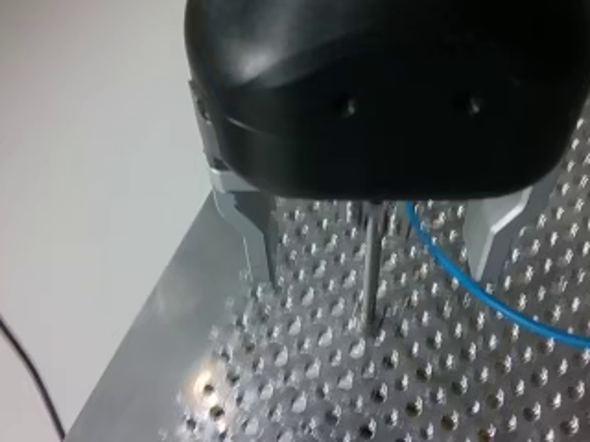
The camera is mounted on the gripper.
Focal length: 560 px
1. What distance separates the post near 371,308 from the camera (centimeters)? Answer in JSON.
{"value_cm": 32.8}
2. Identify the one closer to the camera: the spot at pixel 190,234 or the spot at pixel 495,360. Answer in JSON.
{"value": "spot at pixel 495,360"}
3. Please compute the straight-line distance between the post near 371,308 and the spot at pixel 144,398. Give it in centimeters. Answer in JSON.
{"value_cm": 13.9}
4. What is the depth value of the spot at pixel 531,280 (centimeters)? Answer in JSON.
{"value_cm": 33.6}
